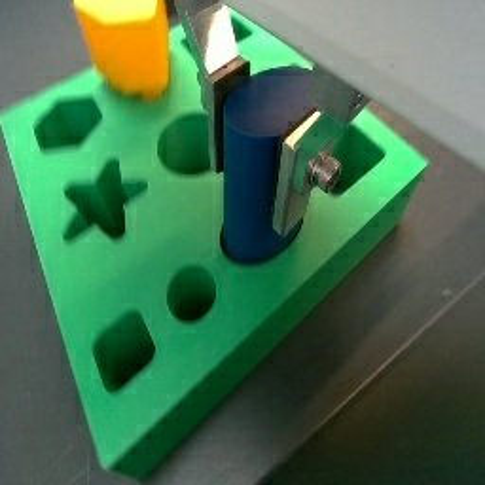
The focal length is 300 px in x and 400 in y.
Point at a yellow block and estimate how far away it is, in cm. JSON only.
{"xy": [124, 46], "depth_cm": 20.3}
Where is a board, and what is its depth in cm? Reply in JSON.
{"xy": [360, 220], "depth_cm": 18.0}
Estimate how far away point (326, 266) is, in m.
0.174
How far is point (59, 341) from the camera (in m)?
0.205
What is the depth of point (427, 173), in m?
0.263
